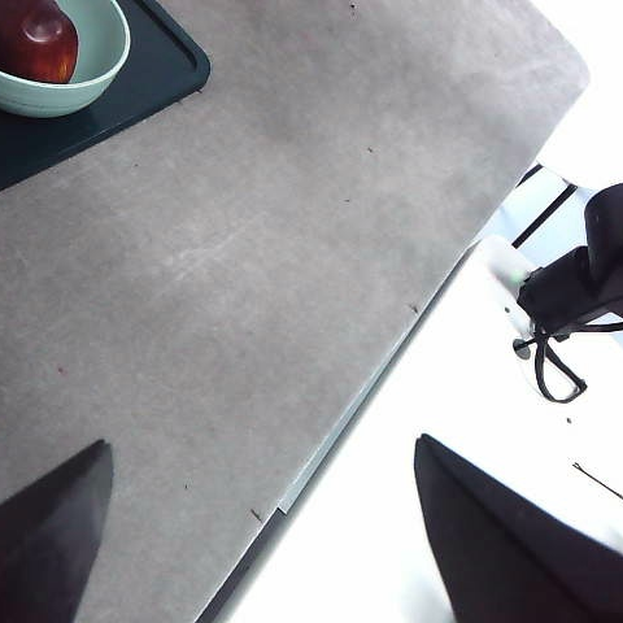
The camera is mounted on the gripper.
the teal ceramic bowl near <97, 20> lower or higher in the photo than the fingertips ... higher
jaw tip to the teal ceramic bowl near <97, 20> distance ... 0.378 m
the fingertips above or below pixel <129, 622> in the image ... above
